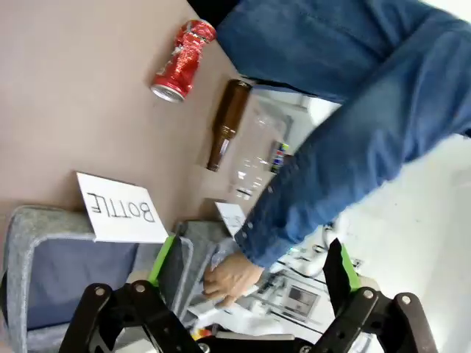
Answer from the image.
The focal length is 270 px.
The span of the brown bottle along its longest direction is 20 centimetres.
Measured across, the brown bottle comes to 5 centimetres.
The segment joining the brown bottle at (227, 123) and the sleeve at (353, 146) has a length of 26 centimetres.
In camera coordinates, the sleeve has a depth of 34 centimetres.
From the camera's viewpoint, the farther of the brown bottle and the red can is the brown bottle.
